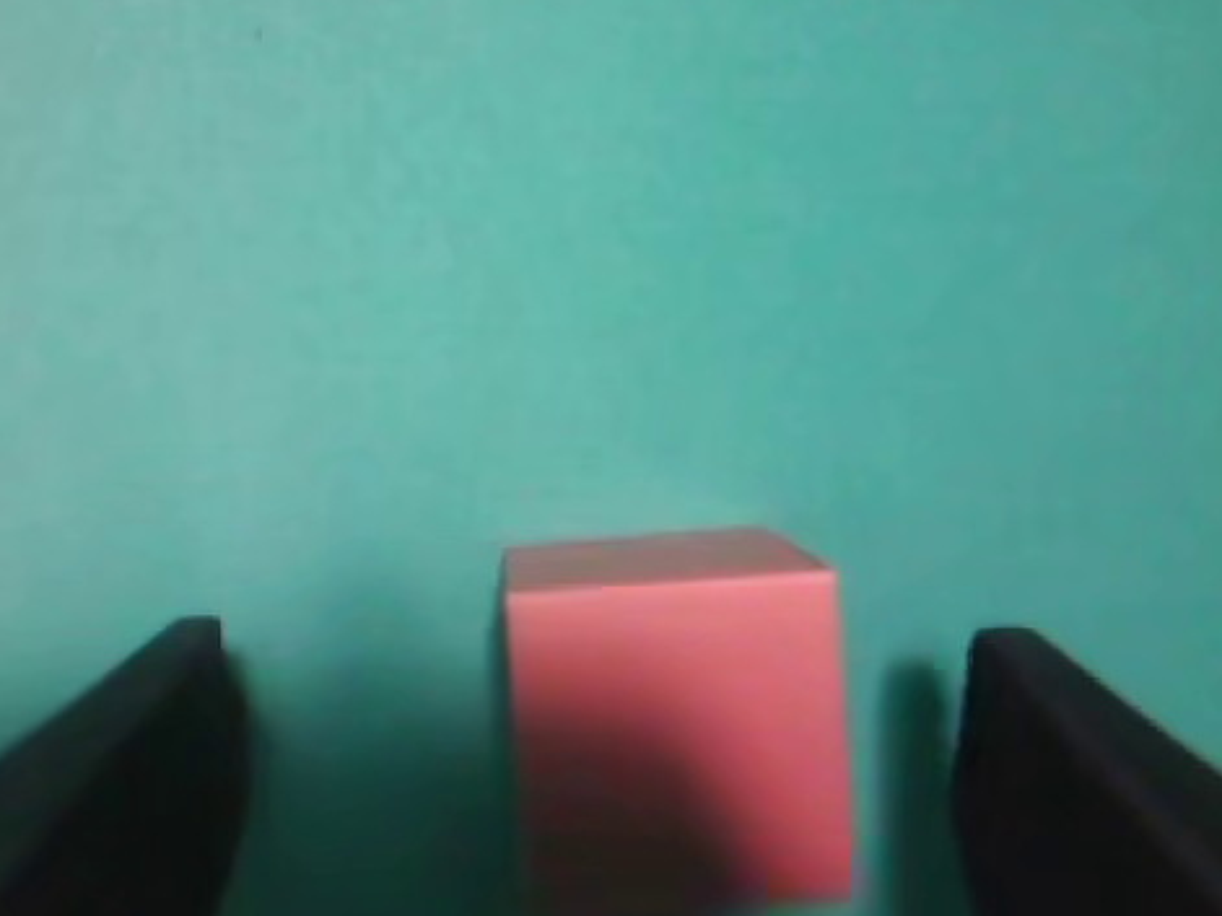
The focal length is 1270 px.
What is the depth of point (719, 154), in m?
0.147
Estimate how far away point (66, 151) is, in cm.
14.1
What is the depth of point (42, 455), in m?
0.140
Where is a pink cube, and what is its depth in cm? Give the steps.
Location: (673, 657)
Edges: (666, 534), (694, 912)
Span in pixels = sqrt((694 - 666)^2 + (912 - 534)^2) = 379 px
Actual span ≈ 3.7 cm
Distance = focal length * actual span / span in pixels = 1270 * 3.7 / 379 = 12.4 cm
